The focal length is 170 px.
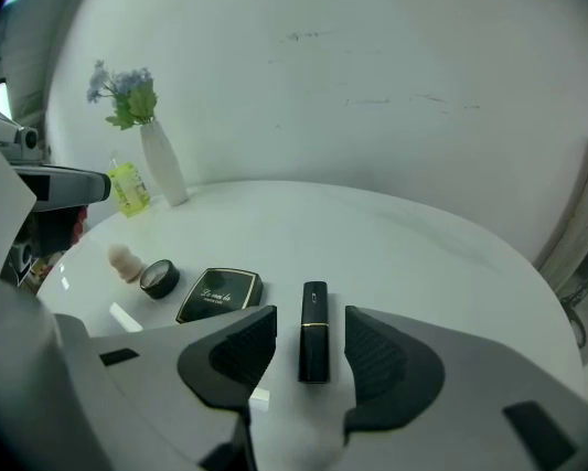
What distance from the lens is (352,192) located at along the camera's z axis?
0.999ft

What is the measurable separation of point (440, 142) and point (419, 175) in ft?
0.298

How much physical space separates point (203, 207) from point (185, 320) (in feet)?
0.930

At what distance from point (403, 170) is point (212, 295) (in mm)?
424

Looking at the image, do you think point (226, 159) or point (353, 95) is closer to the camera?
point (353, 95)

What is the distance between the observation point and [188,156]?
1.505ft

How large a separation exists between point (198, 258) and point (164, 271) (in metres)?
0.048

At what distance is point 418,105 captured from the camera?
230 millimetres

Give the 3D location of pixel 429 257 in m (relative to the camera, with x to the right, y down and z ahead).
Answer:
(0.152, 0.027, 0.154)

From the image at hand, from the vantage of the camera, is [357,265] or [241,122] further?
[241,122]

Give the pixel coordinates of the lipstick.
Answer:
(312,328)

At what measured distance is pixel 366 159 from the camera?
33.6 centimetres

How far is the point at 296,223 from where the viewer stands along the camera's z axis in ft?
0.807

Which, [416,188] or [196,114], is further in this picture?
[196,114]

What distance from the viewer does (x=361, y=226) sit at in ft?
0.713

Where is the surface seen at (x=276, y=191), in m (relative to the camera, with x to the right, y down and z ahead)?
(-0.039, -0.095, 0.355)

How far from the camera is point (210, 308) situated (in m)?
0.130

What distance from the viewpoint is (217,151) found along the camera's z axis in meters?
0.425
